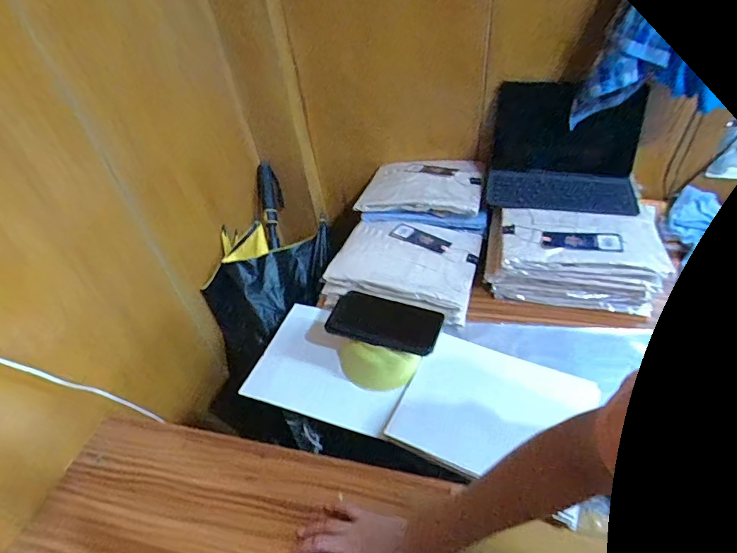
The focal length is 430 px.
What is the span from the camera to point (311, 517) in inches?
22.01

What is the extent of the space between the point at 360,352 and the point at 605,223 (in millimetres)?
493

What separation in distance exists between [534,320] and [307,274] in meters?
0.48

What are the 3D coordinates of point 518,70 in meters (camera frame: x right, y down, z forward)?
(0.302, -0.415, 0.874)

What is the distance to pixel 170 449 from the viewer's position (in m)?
0.65

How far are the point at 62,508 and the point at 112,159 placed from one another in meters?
0.52

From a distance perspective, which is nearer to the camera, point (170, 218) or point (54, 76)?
point (54, 76)

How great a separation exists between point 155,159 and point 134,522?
1.942 feet

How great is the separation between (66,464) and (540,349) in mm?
755

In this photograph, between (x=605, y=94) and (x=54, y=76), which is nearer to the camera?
(x=54, y=76)

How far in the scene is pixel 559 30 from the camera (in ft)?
2.58

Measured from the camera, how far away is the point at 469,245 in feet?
2.80

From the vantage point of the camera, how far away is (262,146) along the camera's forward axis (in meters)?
1.04

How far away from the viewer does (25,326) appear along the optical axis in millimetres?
566

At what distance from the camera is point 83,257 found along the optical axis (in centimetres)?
65.0

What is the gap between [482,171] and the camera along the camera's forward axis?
38.43 inches

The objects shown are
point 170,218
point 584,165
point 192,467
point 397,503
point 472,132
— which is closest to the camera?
point 397,503

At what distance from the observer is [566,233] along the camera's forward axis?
763 mm

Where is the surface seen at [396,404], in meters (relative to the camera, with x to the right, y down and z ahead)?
(0.042, 0.194, 0.656)

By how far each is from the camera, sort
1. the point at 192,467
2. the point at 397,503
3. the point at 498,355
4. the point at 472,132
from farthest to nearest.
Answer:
the point at 472,132, the point at 498,355, the point at 192,467, the point at 397,503

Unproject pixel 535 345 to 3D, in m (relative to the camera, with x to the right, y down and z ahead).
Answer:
(0.285, 0.118, 0.741)

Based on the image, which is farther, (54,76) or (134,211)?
(134,211)

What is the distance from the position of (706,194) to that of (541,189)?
1.170 ft
